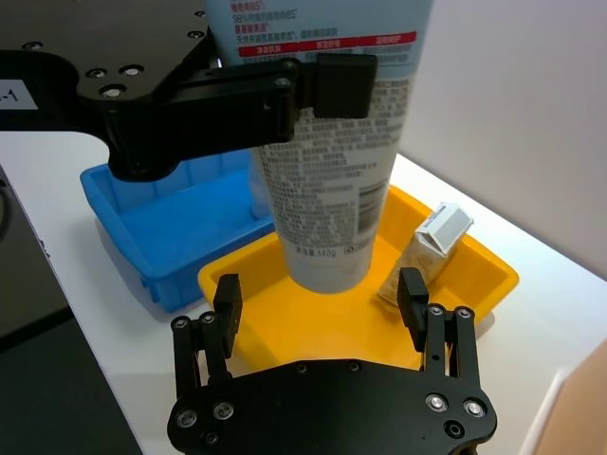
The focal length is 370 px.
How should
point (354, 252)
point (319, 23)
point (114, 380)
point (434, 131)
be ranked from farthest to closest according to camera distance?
point (434, 131) → point (114, 380) → point (354, 252) → point (319, 23)

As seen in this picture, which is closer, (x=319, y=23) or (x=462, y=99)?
(x=319, y=23)

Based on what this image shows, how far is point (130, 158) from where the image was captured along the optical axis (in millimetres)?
97

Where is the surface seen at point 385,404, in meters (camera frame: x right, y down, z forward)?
(0.020, 0.044, 0.092)

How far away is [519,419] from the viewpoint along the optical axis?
1.061 feet

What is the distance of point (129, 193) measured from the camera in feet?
1.467

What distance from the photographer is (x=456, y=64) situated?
48.6 cm

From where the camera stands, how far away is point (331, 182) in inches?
5.10

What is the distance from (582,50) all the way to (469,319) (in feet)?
1.310

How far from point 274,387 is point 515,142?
0.490 m

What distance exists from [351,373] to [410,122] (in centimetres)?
53.8

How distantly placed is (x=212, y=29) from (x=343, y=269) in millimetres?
107

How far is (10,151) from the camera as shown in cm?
51.0

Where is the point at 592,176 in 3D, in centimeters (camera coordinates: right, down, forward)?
(33.1, -5.8, 42.5)

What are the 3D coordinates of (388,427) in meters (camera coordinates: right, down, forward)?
(0.019, 0.046, 0.086)

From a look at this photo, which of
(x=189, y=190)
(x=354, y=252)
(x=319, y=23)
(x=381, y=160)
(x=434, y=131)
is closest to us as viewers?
(x=319, y=23)

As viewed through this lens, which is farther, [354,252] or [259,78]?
[354,252]

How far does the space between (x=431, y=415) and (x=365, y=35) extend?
99mm

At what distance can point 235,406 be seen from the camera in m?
0.092

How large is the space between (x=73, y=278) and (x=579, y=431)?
45.1cm

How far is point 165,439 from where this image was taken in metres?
0.289

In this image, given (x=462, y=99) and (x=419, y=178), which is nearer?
(x=462, y=99)

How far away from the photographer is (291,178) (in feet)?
0.427
